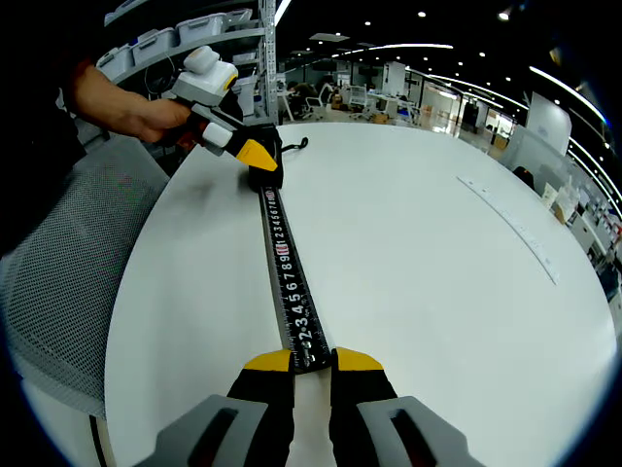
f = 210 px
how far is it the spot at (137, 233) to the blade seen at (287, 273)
Approximately 11.0 inches.
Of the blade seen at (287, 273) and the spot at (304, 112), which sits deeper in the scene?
The spot at (304, 112).
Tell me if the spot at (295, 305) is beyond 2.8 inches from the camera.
Yes.
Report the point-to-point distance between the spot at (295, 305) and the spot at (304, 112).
Approximately 185.9 inches.
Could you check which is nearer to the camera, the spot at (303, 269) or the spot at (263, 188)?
The spot at (303, 269).
